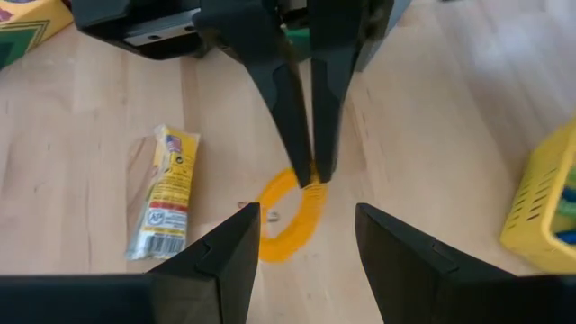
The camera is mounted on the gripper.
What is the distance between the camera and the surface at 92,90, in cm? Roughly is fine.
About 25 cm.
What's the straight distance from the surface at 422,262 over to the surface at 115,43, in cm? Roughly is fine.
About 16 cm.
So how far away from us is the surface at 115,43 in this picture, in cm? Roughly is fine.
About 14 cm.
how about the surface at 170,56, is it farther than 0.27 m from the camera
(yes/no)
No.
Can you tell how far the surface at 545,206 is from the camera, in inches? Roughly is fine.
About 6 in.
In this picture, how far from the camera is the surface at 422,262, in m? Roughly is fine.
About 0.07 m.
